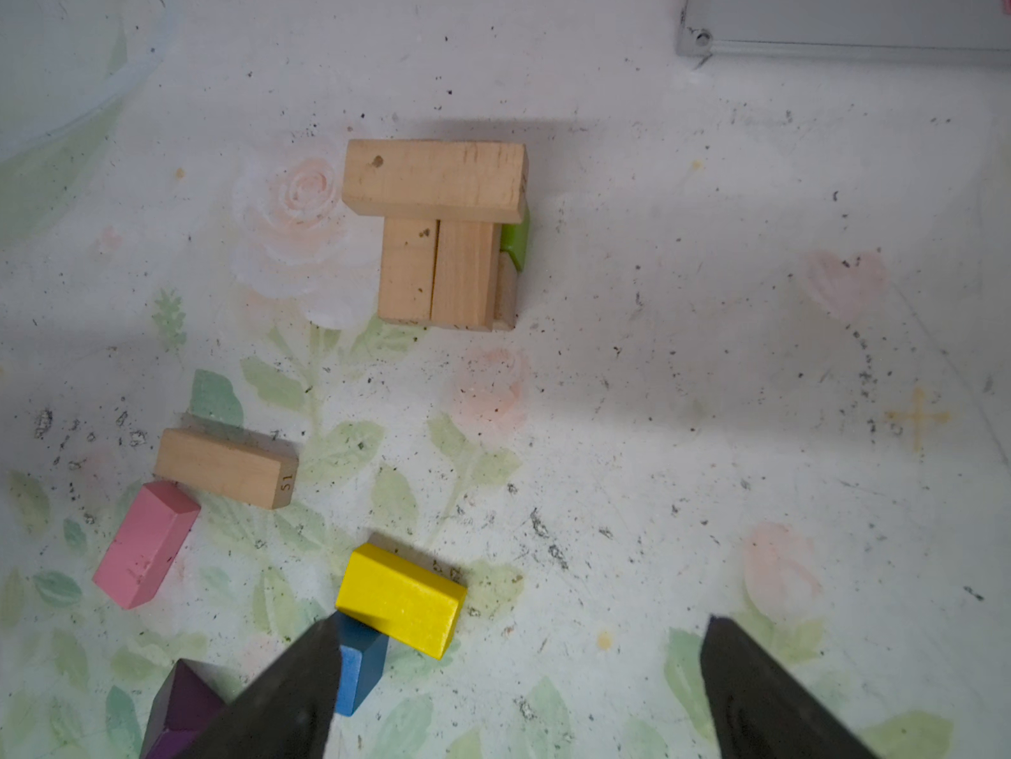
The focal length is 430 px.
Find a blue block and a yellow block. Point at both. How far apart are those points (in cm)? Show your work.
Blue block: at (361, 643), depth ≈ 20.7 cm
Yellow block: at (391, 595), depth ≈ 21.2 cm
Gap across the image ≈ 2.3 cm
Depth gap = 21.2 - 20.7 = 0.5 cm
Distance = sqrt(gap across the image^2 + depth gap^2) = sqrt(2.3^2 + 0.5^2) = 2.4 cm
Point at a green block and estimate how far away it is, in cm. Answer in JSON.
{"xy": [515, 233], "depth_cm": 19.6}
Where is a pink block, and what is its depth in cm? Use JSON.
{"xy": [161, 515], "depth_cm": 23.4}
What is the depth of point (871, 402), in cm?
19.8
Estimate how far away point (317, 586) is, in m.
0.235
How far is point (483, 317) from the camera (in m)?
0.182
